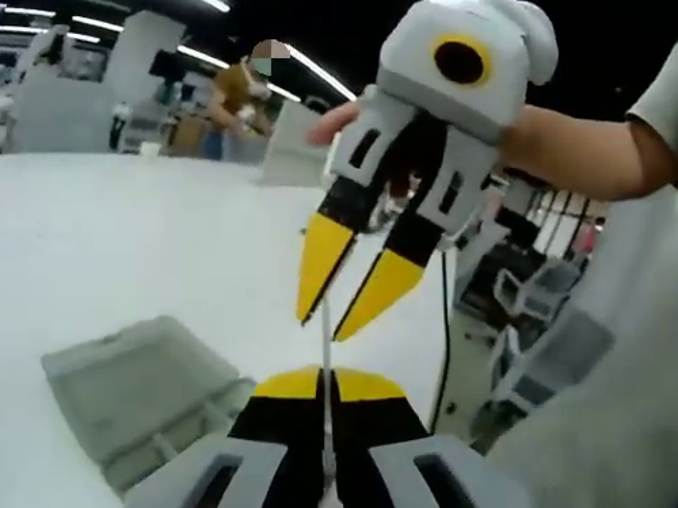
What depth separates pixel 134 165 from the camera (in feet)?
2.49

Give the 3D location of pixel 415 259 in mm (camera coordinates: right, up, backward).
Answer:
(34, -3, -126)

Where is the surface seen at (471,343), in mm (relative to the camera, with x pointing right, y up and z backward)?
(1190, -804, -2310)

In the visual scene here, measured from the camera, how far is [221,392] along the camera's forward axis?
21.0 centimetres

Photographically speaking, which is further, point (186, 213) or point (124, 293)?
point (186, 213)

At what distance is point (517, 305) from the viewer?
1.90 m

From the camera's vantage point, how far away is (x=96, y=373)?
17.6cm

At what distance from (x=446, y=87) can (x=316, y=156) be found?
1.39 metres

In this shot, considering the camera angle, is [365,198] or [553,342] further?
[553,342]

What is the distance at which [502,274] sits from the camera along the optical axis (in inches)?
88.97

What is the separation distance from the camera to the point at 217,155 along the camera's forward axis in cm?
138.7

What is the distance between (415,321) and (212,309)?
0.40m

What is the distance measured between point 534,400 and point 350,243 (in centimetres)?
135.1

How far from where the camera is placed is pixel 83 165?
22.56 inches

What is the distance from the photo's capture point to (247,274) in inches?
18.94

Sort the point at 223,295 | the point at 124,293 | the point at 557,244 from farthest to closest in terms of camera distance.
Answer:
the point at 557,244
the point at 223,295
the point at 124,293

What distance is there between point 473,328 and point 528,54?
9.655 feet

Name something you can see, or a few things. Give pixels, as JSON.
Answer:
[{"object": "white table", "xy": [40, 241]}, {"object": "thin clear divider", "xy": [327, 351]}]
